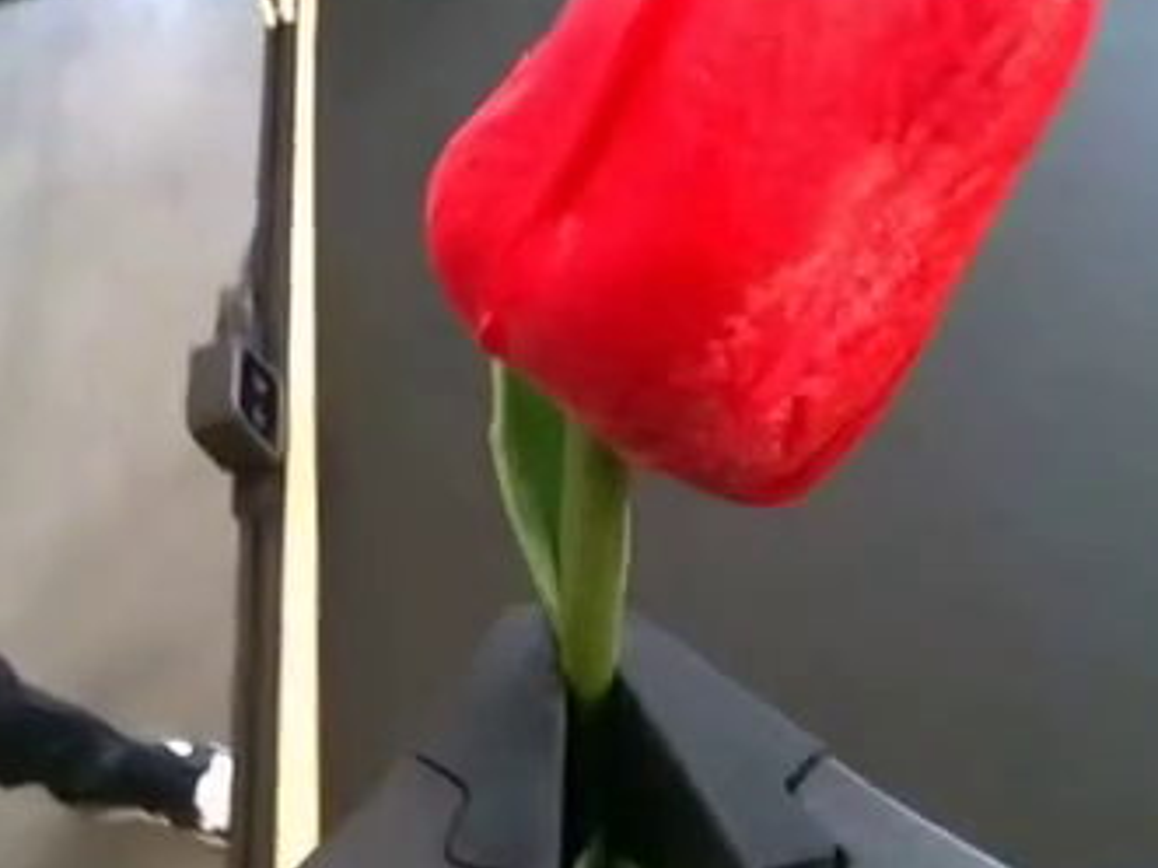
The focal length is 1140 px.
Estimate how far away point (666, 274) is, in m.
0.077
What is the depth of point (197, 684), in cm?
151.2
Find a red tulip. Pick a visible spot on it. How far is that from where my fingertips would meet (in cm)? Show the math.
Where the fingertips would meet: pixel (603, 662), depth: about 10.9 cm
Red tulip: pixel (788, 120), depth: about 7.6 cm
Forward = object depth - fingertip depth = 7.6 - 10.9 = -3.3 cm
Right of the fingertips: about 0.9 cm
Down from the fingertips: about -4.2 cm
Distance = sqrt(forward^2 + right^2 + down^2) = sqrt((-3.3)^2 + 0.9^2 + (-4.2)^2) = 5.4 cm
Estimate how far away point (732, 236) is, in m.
0.077
